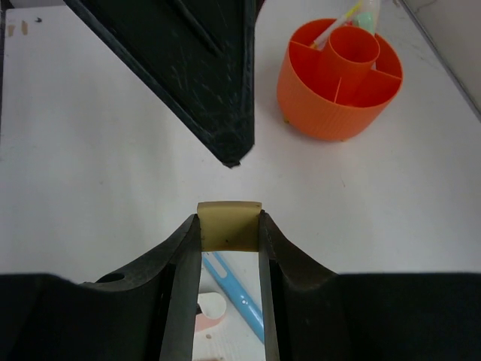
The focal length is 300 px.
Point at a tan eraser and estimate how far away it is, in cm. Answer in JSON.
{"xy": [229, 222], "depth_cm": 14.2}
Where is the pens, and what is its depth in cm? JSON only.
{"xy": [345, 19], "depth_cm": 38.2}
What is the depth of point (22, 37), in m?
0.443
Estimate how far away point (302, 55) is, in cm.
37.6
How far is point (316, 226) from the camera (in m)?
0.374
